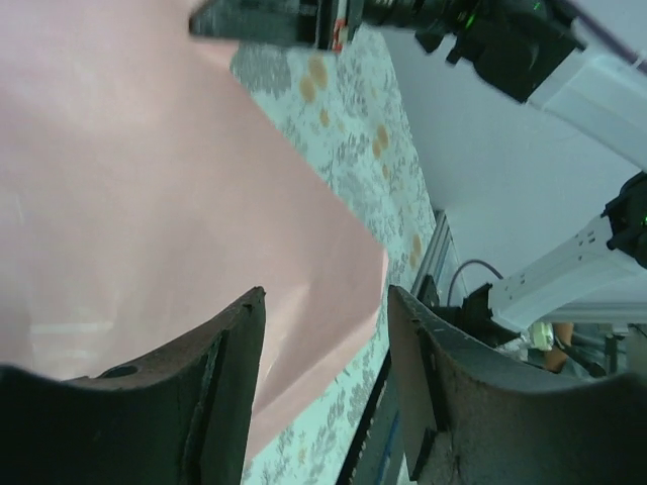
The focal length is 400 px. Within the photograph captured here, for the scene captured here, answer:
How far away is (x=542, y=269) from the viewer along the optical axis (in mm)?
495

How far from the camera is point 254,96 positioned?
0.351 meters

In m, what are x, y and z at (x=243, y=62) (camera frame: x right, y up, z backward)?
(-0.075, 0.158, -0.342)

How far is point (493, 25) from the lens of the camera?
275 mm

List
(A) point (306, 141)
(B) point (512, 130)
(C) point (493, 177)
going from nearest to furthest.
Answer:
1. (A) point (306, 141)
2. (B) point (512, 130)
3. (C) point (493, 177)

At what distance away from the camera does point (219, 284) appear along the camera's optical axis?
0.953ft

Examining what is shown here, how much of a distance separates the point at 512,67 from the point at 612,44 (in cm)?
8.5

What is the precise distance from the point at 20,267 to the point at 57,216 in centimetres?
3.1

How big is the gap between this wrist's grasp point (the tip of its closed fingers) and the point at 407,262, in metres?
0.517

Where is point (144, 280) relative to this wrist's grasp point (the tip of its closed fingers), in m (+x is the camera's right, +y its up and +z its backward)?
(-0.113, -0.003, -0.094)

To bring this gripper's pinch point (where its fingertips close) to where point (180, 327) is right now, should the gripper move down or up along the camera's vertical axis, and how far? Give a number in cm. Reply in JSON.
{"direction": "down", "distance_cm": 3.6}

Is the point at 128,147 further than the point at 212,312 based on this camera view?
No

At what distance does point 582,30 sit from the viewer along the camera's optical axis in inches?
11.65

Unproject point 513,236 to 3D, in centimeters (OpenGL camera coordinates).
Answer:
(39.7, 1.5, -85.3)

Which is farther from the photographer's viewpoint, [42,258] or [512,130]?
[512,130]

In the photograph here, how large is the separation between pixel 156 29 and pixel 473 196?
71.8cm

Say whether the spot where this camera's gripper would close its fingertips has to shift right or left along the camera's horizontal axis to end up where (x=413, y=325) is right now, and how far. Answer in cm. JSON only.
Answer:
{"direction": "right", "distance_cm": 2.4}

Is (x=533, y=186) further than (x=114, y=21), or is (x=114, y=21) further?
(x=533, y=186)

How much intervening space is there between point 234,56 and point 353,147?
214 millimetres

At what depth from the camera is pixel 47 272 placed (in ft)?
0.653

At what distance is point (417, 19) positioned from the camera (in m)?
0.293

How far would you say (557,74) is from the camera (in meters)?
0.297

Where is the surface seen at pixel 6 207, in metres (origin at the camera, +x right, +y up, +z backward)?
(-0.154, 0.017, -0.187)

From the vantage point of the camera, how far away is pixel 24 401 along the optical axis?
0.035m

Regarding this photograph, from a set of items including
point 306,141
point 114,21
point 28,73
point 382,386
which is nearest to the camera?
point 28,73

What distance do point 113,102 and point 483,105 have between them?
2.154ft

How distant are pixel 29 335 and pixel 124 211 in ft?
0.268
